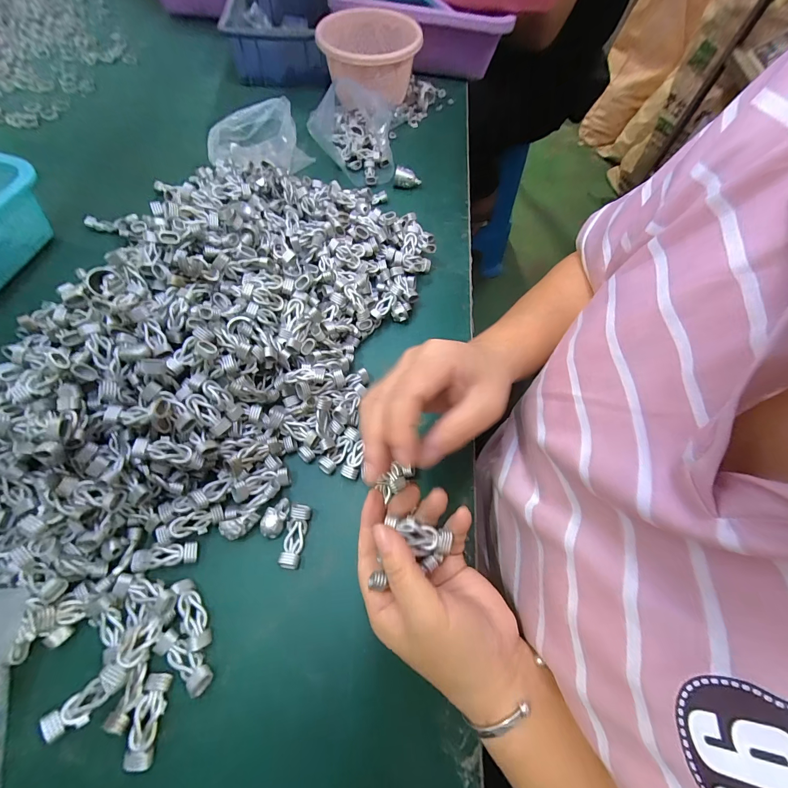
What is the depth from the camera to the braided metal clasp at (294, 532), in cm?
27.5
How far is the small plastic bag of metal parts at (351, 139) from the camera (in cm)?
47.0
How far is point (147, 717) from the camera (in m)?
0.215
